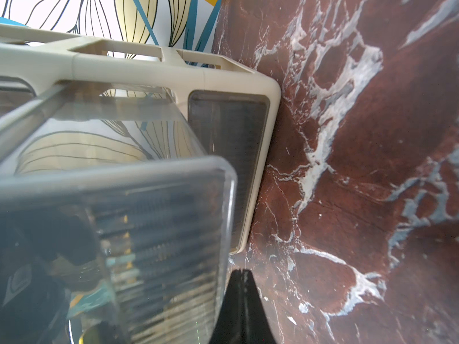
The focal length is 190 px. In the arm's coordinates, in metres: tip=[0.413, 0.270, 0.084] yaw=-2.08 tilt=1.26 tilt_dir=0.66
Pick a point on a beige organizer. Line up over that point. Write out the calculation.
Beige organizer: pixel (237, 77)
Going straight down, the gripper lands at: (346, 255)
Gap right in the image ≈ -0.056 m
Gap up in the image ≈ 0.110 m
Image right, in the arm's axes = (cos(yaw), sin(yaw)) = (cos(-2.08), sin(-2.08)) = (-0.487, -0.873)
Image up, in the arm's axes = (-sin(yaw), cos(yaw)) = (0.873, -0.487)
Move = gap right * image right + gap up * image up = -0.056 * (-0.487, -0.873) + 0.110 * (0.873, -0.487) = (0.123, -0.005) m
New position = tip + move = (0.413, 0.270) + (0.123, -0.005) = (0.536, 0.265) m
Distance to move = sqrt(0.123^2 + (-0.005)^2) = 0.123 m
Lined up before the move (within 0.02 m)? 0.123 >= 0.02, so no
